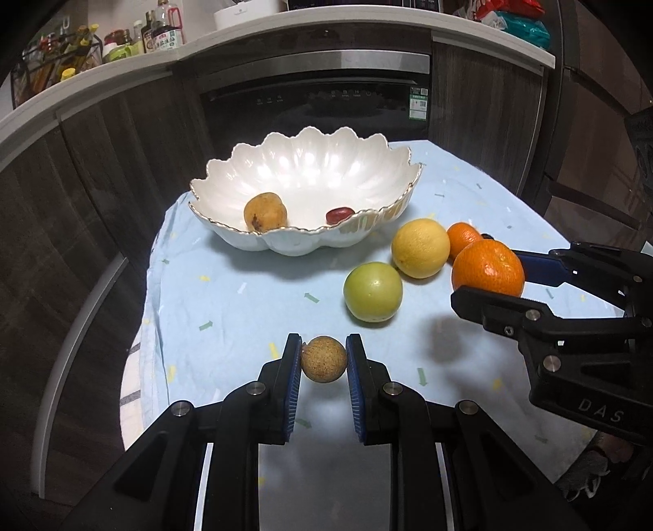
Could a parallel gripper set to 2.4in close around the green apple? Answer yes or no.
Yes.
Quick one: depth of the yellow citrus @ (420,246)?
Approx. 7.9in.
